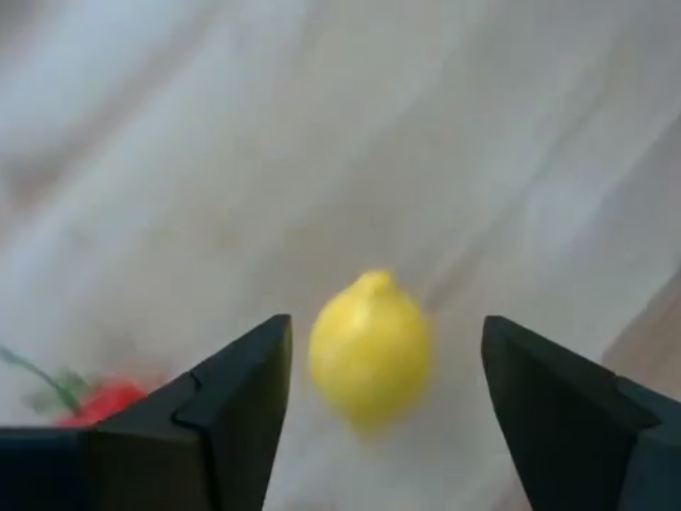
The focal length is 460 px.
Does point [477, 396] lie beyond 26 centimetres of the camera? (yes/no) -> no
Who's closer to the camera, point [538, 439] or point [498, 146]? -> point [538, 439]
Where along the depth axis is point [226, 192], counting from the camera, in cm? No need to be exact. Spell it out. -> twenty centimetres
How far into the scene is point [355, 114], counting from the camera, in cm? No need to be exact. Spell it out. -> twenty centimetres
please estimate depth for point [466, 347]
[cm] No need to be exact. Spell it out. -> nineteen centimetres
How far is point [372, 450] from me, looking through this camera, in cm? No need to be exact. Spell it out. -> nineteen centimetres
need distance point [466, 347] to point [226, 192]
[cm] No need to be exact. Spell it out. -> twelve centimetres
Q: distance between point [498, 146] and point [372, 450], in cm? No need to be exact. Spell it out. -> fourteen centimetres
